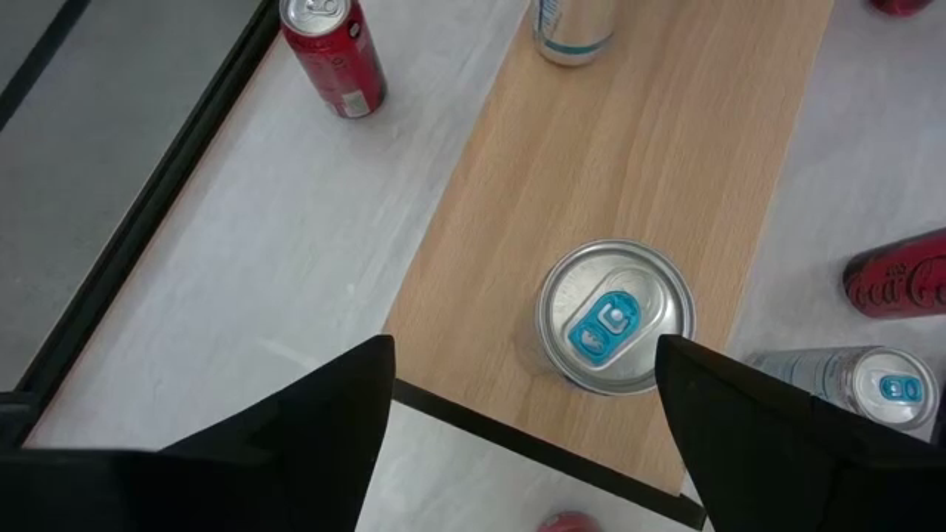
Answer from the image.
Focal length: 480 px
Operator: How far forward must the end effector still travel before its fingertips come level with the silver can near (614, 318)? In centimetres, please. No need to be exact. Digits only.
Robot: 5
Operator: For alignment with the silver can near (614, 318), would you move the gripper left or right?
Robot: right
